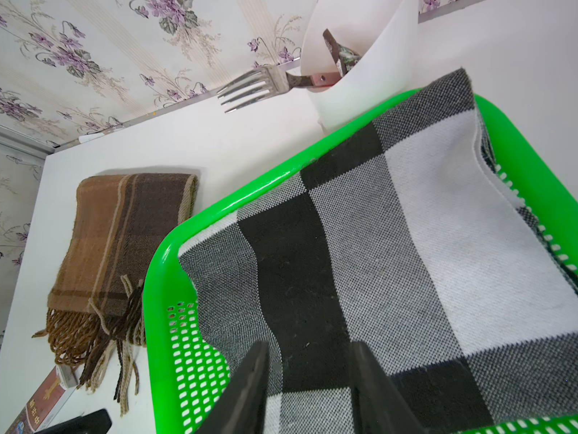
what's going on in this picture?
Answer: a gripper is over a green basket holding a black, grey and white checked cloth, on a white table with a folded brown plaid cloth and a white container with a fork sticking out.
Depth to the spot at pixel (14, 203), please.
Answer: 60.8 cm
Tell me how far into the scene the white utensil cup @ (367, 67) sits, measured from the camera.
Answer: 18.7 cm
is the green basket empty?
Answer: no, there's cloth in it
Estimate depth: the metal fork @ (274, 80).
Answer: 21.4 cm
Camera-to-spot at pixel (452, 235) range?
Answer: 18.8 cm
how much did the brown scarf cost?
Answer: can't tell from the photo
